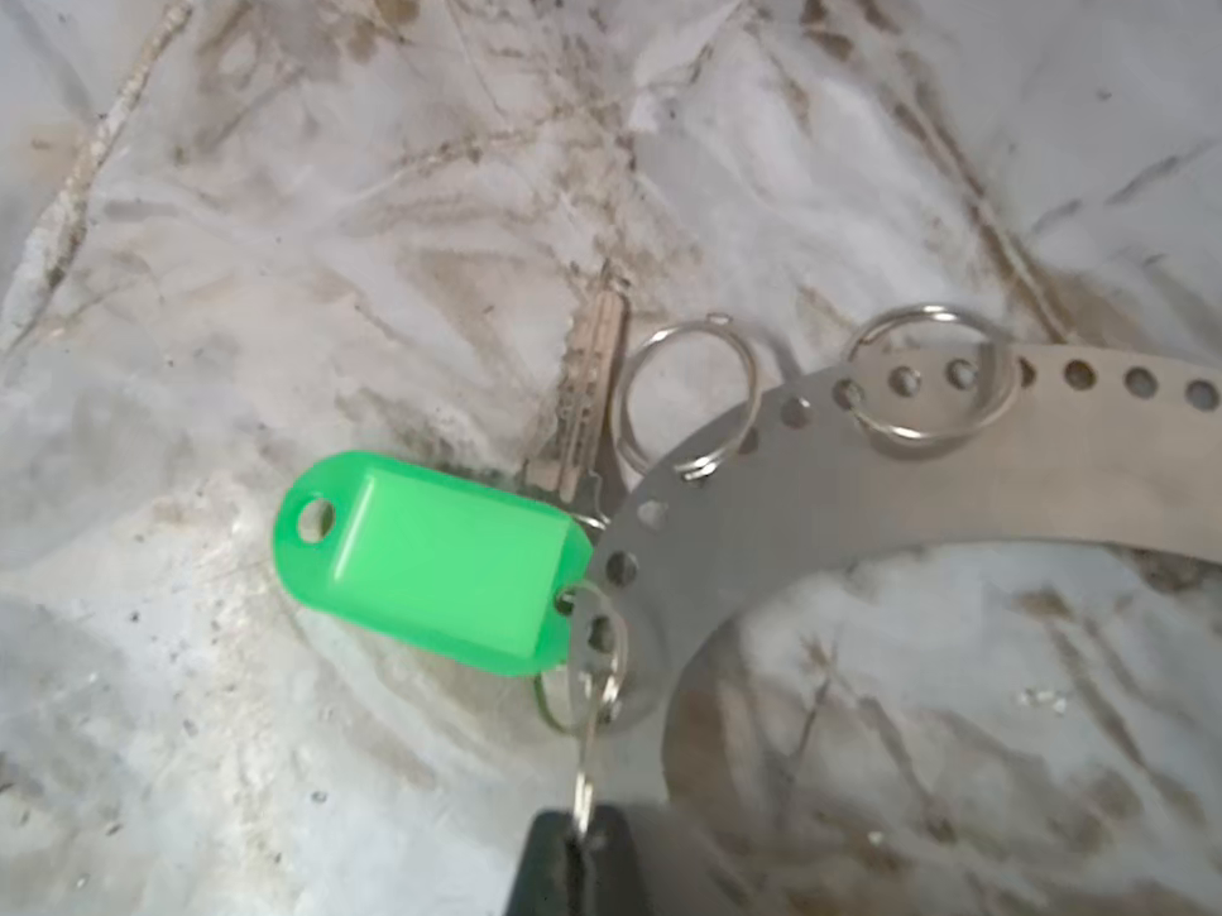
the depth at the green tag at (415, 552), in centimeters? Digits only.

11.8

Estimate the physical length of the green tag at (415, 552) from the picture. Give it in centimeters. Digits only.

4.3

